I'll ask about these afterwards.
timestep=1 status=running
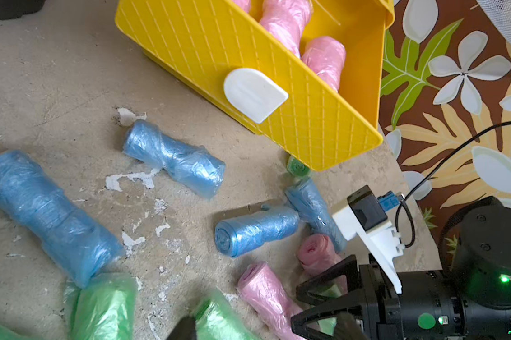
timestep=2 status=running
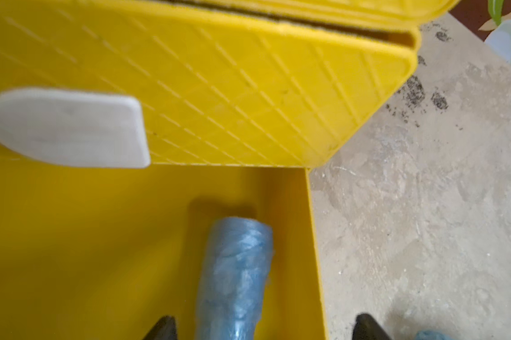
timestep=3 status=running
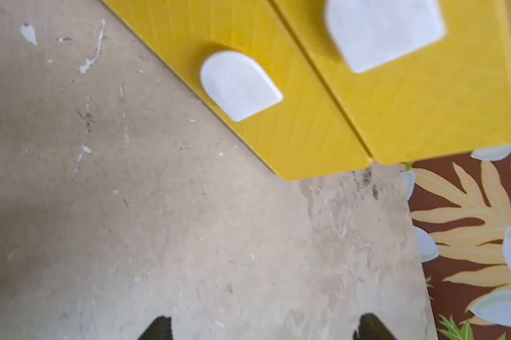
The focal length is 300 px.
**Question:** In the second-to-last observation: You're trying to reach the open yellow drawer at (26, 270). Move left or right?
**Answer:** Left.

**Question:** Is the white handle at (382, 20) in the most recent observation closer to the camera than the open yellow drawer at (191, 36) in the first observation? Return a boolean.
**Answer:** True

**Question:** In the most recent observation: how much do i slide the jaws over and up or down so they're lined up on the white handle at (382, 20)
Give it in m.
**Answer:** 0.036 m to the right; 0.082 m up.

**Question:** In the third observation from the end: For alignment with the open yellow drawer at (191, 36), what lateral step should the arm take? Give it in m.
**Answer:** 0.047 m to the left.

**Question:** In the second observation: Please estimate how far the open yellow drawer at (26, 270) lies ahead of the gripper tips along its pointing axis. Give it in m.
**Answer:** Around 0.053 m.

